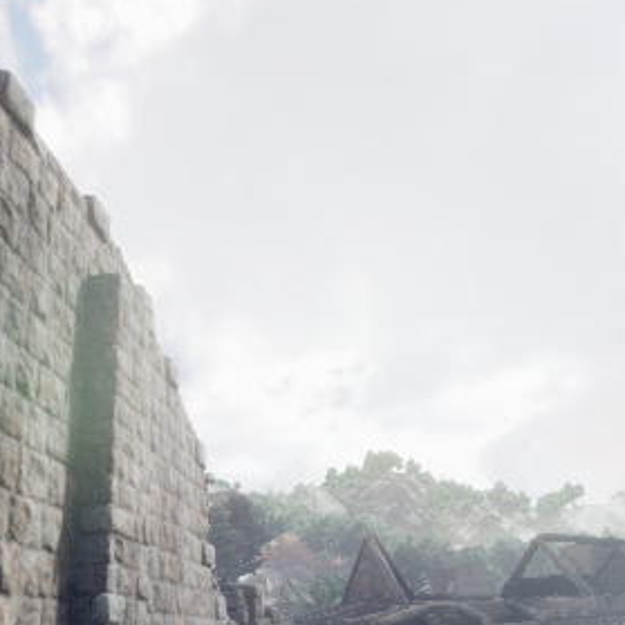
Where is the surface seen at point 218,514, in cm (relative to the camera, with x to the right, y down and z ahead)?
(-902, 2042, 7193)

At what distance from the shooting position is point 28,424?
7528 millimetres

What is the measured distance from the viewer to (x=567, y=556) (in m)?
53.5

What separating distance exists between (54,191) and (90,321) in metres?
1.65

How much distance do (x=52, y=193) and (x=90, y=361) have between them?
2.06m

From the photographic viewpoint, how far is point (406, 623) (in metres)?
27.9

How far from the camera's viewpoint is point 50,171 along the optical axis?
8878 millimetres

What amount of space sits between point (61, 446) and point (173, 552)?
4.48 meters

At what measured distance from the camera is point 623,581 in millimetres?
35459

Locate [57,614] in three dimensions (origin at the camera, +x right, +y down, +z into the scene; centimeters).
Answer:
(-262, 318, 762)

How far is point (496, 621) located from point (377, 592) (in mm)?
5511

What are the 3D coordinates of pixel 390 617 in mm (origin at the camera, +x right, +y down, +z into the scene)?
(3020, 11425, 25990)

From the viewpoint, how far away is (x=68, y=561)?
8031mm

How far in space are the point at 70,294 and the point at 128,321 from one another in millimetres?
990

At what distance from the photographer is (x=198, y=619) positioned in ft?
42.4

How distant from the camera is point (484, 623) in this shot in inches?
1041

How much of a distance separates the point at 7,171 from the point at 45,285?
1292mm

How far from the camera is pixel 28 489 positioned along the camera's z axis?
735 cm

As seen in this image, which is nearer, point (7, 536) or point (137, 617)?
point (7, 536)
